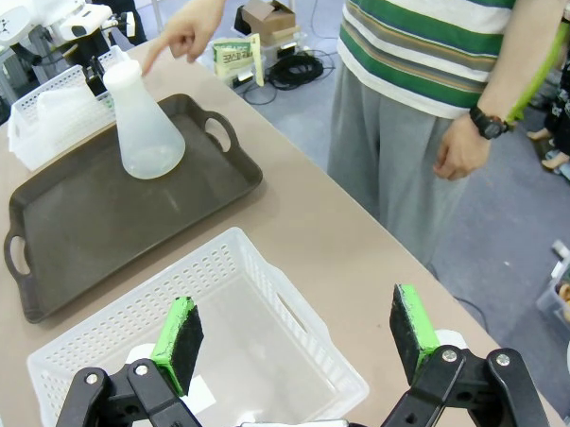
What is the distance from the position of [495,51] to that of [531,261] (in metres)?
1.26

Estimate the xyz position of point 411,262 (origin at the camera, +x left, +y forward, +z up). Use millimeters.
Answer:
(-157, 403, -60)

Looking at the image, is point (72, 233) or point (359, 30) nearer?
point (72, 233)

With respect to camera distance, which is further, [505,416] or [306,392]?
[306,392]

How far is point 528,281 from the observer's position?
3.934 feet

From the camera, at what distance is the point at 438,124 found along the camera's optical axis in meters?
0.53

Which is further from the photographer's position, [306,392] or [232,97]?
[232,97]

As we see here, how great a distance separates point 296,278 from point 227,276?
0.08m

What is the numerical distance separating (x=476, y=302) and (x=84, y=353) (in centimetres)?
132.3

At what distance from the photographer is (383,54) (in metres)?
0.49

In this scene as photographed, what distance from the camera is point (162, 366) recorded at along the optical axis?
0.09 meters

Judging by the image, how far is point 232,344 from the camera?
0.36m

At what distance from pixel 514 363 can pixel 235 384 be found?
0.32 m

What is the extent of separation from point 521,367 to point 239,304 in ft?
1.12

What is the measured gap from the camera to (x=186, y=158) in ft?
1.72

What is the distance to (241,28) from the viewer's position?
7.467 feet

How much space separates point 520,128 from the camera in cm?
173.9

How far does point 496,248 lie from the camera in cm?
130.1

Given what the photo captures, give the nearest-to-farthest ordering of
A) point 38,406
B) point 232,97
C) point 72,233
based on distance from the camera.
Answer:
point 38,406 → point 72,233 → point 232,97

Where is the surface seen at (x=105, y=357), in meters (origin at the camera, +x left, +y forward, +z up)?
(0.214, 0.343, -0.170)

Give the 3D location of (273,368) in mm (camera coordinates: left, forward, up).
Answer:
(12, 340, -165)

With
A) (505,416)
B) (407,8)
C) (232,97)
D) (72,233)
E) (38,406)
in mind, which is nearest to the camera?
(505,416)

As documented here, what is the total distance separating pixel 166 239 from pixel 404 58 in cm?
43.2
